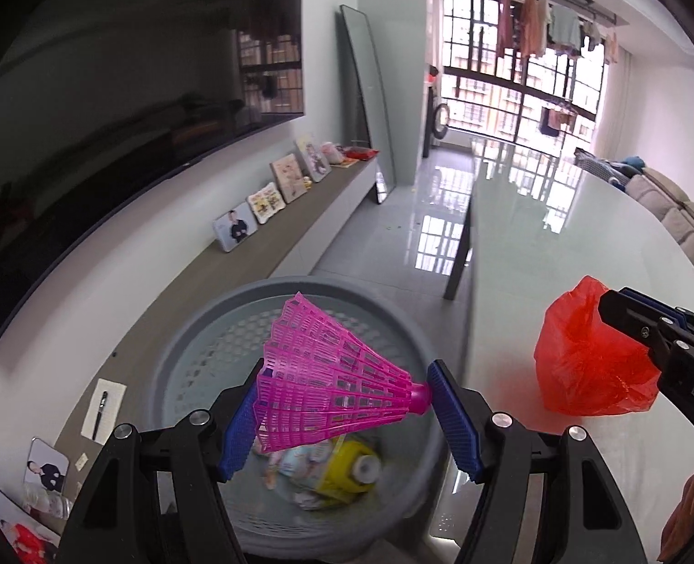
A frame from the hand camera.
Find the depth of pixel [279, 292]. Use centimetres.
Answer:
Roughly 30 centimetres from the viewpoint.
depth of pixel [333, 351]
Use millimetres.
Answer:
About 101 millimetres.
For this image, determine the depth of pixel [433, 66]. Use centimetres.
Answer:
235 centimetres, roughly.
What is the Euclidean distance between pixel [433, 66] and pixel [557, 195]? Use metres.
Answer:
Around 2.95 metres.
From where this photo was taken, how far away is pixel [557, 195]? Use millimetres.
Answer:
It's about 486 millimetres away.
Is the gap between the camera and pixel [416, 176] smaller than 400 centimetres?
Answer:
yes
